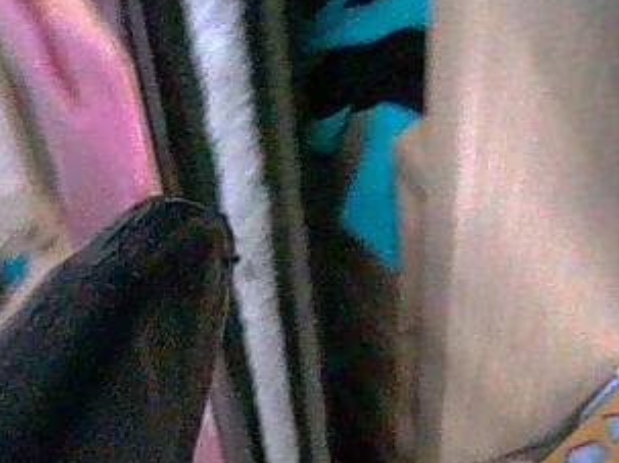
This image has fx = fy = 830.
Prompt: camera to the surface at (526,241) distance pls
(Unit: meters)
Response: 0.460 meters

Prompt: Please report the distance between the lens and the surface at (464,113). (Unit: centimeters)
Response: 37.4 centimeters

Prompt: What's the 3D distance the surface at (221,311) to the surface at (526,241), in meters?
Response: 0.378 meters

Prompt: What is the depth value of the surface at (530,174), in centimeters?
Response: 42.7 centimeters

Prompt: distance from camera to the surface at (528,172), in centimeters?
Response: 42.5 centimeters

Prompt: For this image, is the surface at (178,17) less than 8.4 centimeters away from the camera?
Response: no

